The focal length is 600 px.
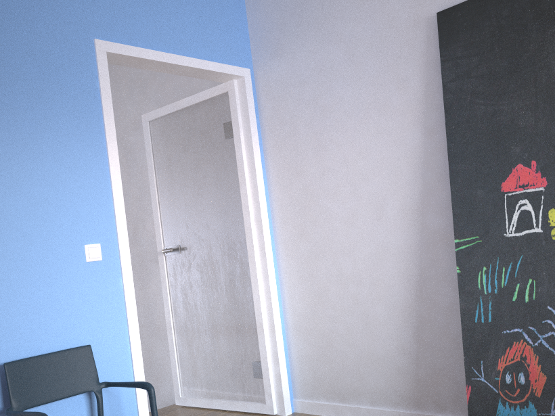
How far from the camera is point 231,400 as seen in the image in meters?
3.83

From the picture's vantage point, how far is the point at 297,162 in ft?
11.6

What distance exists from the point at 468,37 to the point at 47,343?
7.58 ft

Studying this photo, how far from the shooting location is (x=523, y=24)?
100 inches

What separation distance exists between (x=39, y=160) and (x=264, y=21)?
1.66 m

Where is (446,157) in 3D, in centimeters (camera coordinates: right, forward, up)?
(81, 287, 24)

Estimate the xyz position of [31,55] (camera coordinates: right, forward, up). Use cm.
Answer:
(-110, 278, 68)

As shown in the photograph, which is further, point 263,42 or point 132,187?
point 132,187

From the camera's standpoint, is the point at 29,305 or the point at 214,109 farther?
the point at 214,109

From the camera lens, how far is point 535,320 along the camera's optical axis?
241cm

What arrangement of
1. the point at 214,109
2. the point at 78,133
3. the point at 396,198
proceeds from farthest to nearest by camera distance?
the point at 214,109 > the point at 396,198 > the point at 78,133

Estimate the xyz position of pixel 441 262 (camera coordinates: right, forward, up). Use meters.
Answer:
(0.80, 2.90, -0.26)

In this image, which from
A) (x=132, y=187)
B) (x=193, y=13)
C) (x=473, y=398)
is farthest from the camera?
(x=132, y=187)

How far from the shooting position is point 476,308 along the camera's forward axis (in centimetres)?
259

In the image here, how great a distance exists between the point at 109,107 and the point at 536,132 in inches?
78.0

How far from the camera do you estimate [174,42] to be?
3375 mm

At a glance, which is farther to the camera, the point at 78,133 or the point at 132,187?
the point at 132,187

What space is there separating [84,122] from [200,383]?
1.98 meters

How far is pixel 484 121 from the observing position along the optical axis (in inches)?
104

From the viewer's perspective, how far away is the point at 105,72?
3026 millimetres

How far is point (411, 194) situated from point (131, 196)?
2.56 meters

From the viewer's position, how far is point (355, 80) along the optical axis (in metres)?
3.23

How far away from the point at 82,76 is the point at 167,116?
4.05ft
